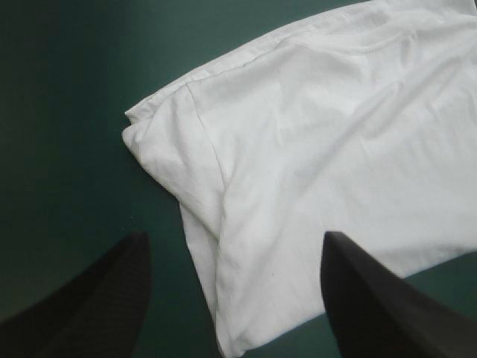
| fingertip distance (the T-shirt at (335, 148)) | 0.299 m |
